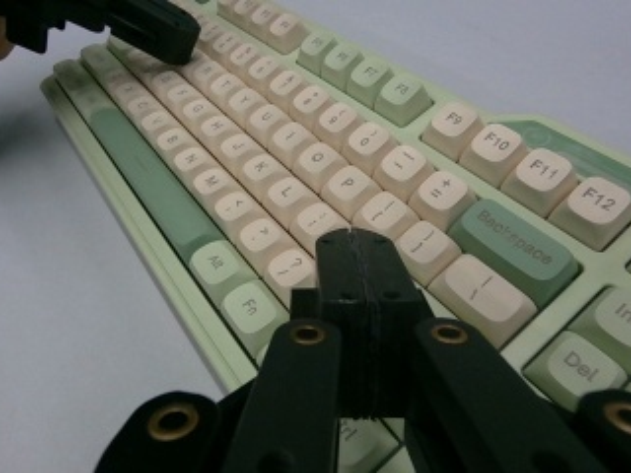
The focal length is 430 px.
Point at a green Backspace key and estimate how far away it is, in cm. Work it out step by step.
Position in the image: (515, 249)
Edge pixels: (465, 211), (564, 287)
Span in pixels = √((564 − 465)² + (287 − 211)²) = 125 px
Real span ≈ 3.6 cm
Depth = focal length × real span ÷ span in pixels = 430 × 3.6 ÷ 125 = 12.4 cm
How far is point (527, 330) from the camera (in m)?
0.122
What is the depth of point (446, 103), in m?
0.177
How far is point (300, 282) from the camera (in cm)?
14.1
